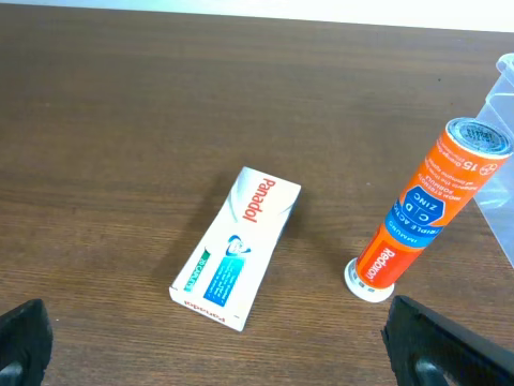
I'd like to know the width of the white box.
about 5 centimeters

